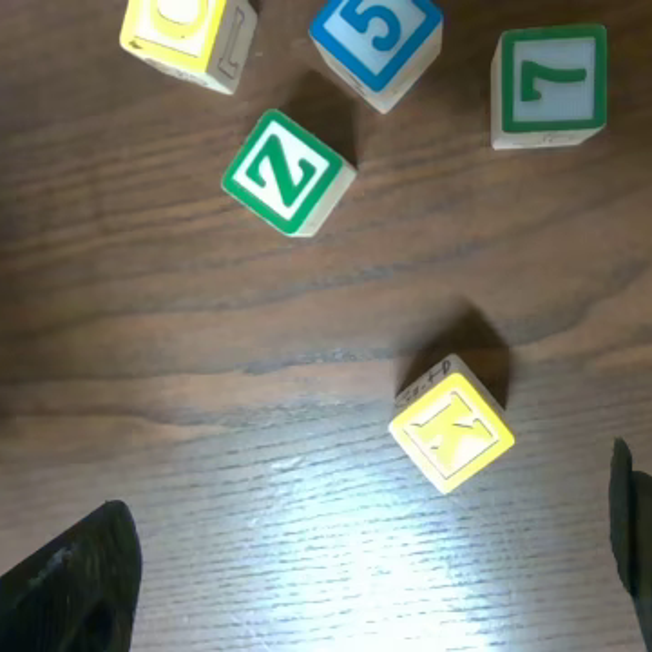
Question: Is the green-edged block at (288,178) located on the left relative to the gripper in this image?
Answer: yes

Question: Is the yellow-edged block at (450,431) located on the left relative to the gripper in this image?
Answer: no

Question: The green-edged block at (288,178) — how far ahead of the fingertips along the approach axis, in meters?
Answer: 0.113 meters

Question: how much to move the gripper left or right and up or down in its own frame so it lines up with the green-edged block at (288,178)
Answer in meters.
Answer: 0.022 meters to the left, then 0.036 meters up

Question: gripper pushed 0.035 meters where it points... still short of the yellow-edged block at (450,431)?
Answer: yes

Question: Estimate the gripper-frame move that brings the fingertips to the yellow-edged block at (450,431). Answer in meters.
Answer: 0.029 meters to the right, then 0.039 meters down, then 0.085 meters forward

